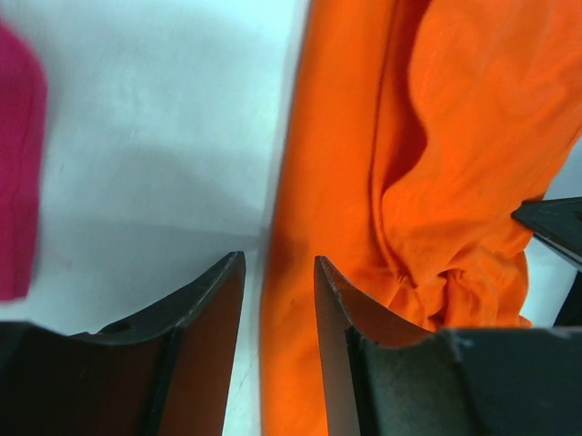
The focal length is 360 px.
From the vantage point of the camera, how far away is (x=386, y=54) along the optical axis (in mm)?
154

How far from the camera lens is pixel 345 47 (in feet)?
0.464

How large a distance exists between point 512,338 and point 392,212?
15.6 cm

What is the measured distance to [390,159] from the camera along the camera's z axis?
17.3 centimetres

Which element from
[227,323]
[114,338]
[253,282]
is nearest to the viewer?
[114,338]

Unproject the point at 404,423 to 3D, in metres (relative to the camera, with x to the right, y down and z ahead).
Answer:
(0.013, 0.023, 0.040)

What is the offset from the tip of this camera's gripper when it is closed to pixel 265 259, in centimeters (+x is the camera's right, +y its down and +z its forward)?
(-0.6, -0.1, 1.0)

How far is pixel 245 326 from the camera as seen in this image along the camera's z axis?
16.7 centimetres

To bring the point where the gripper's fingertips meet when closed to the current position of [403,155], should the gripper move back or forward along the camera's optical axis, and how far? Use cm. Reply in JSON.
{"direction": "forward", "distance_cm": 2.5}

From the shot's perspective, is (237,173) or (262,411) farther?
(262,411)

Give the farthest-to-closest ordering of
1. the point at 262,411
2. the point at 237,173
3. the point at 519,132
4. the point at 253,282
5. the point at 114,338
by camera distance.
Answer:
1. the point at 519,132
2. the point at 262,411
3. the point at 253,282
4. the point at 237,173
5. the point at 114,338

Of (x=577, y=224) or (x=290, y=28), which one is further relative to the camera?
(x=577, y=224)

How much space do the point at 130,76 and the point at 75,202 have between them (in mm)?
43

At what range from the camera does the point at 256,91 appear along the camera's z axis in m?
0.130

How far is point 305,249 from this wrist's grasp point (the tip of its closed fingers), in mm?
21

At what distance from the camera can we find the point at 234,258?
0.436 feet

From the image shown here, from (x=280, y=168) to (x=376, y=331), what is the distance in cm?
8.8

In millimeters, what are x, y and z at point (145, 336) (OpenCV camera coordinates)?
(-26, 21, 65)

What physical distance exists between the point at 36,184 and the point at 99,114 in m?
0.027

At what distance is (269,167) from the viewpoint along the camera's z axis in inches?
5.68

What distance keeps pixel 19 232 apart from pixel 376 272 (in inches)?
6.25

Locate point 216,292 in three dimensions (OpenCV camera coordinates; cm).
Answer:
(-2.0, 1.9, 9.9)

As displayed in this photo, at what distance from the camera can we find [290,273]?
0.544ft

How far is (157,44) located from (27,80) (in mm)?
37

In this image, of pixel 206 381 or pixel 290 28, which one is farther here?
pixel 290 28

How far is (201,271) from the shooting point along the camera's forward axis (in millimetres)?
145

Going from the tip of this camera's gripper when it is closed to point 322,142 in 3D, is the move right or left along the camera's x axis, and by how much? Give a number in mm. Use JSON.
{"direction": "right", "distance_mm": 19}
